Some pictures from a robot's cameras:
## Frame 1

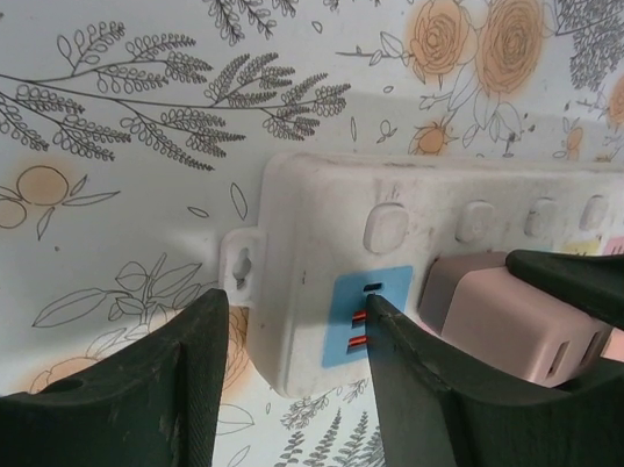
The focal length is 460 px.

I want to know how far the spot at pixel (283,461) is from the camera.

The camera is 20 cm from the spot at pixel (283,461).

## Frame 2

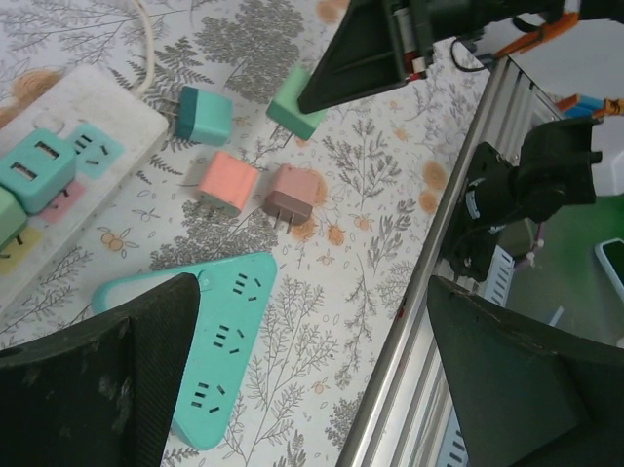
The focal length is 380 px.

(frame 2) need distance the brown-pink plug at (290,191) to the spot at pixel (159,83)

Approximately 16 cm.

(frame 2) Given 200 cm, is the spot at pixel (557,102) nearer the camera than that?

yes

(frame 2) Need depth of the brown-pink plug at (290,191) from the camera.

Close to 35 cm.

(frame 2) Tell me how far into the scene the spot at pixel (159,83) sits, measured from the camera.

35 cm from the camera.

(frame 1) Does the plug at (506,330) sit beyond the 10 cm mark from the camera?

yes

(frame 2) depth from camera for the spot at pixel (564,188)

The camera is 37 cm from the spot at pixel (564,188).

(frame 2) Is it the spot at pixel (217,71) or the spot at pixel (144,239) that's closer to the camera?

Closer: the spot at pixel (144,239)

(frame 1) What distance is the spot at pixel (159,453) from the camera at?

7 cm or so.

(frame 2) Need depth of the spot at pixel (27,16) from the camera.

I'd estimate 31 cm.

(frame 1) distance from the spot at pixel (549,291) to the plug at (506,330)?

It comes to 2 cm.

